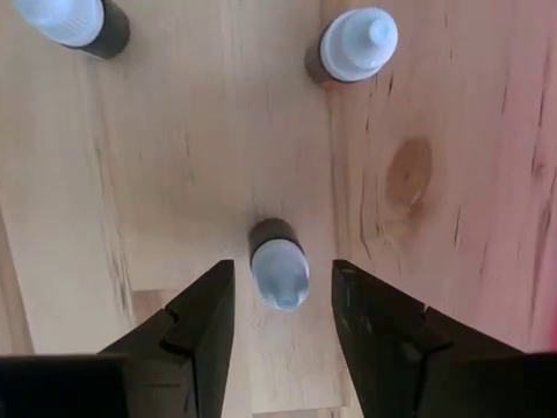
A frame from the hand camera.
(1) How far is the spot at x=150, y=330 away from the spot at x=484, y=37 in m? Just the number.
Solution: 0.14
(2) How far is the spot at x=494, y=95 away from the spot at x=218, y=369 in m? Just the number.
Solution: 0.13
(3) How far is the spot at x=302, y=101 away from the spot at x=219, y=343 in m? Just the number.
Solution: 0.09
